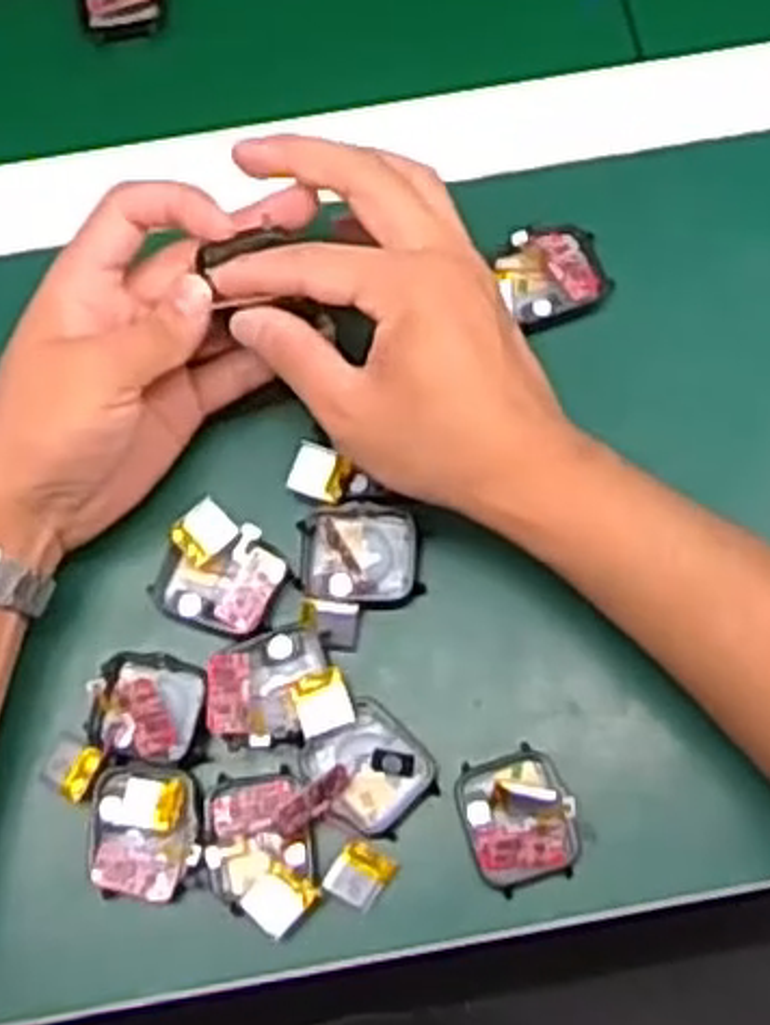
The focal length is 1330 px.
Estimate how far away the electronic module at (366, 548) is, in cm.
51.0
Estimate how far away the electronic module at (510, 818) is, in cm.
48.2
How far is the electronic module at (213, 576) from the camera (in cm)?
50.2
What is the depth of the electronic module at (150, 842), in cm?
47.8
